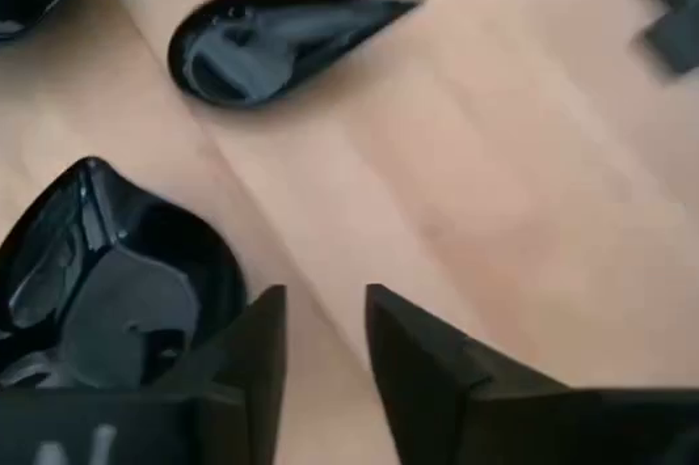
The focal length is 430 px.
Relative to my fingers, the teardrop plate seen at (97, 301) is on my left.
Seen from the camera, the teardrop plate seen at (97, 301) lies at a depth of 14 cm.
